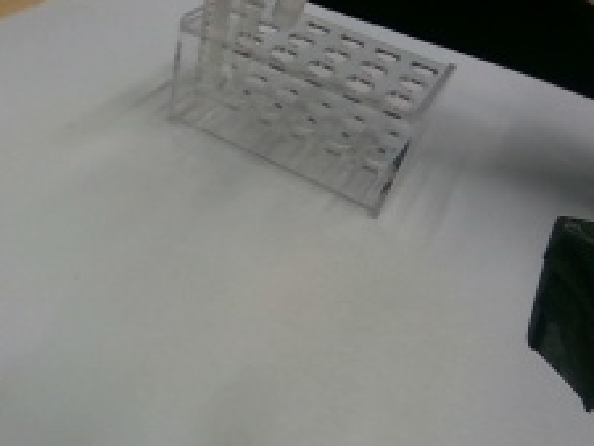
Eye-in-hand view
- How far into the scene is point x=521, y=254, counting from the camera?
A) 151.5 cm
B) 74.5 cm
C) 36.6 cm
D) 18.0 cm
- C
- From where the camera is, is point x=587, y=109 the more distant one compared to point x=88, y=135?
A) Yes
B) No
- A
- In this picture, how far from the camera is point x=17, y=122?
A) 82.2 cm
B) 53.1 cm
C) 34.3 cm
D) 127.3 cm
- C
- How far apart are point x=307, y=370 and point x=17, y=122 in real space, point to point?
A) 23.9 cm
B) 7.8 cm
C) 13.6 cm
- A
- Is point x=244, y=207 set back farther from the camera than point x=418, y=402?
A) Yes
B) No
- A
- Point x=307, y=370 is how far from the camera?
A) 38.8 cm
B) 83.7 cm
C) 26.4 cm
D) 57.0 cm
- C
